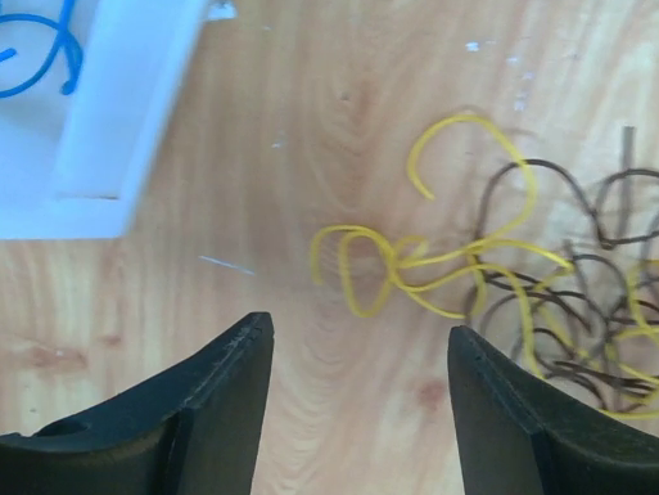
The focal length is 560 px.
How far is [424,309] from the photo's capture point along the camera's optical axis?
0.739ft

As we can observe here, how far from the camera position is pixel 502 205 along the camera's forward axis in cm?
20.5

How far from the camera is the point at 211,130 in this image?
206 millimetres

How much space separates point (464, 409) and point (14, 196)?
0.139m

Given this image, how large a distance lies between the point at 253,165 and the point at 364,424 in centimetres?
12.7

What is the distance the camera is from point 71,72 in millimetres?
196

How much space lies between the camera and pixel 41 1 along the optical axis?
0.191 m

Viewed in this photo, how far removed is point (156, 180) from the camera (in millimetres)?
215

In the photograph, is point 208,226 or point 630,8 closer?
point 630,8

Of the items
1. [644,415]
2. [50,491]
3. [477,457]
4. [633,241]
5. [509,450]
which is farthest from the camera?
[644,415]

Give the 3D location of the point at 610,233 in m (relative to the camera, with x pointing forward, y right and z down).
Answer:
(0.205, 0.107, -0.005)

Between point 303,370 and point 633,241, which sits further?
point 303,370

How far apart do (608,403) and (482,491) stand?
0.167 meters

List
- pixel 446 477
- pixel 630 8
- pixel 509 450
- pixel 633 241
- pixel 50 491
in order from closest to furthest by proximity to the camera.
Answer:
1. pixel 50 491
2. pixel 509 450
3. pixel 630 8
4. pixel 633 241
5. pixel 446 477

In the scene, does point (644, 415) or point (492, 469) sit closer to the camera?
point (492, 469)

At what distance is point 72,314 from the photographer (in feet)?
0.796

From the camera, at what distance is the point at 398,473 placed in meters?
0.261

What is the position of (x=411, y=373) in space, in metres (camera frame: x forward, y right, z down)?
(0.238, 0.036, 0.055)

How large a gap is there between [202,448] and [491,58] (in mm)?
157

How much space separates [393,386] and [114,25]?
0.566ft

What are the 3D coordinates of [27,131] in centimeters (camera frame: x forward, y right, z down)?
(20.1, -10.6, -4.1)

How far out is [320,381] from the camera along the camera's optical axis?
244mm

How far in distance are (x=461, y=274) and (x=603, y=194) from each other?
2.37 inches
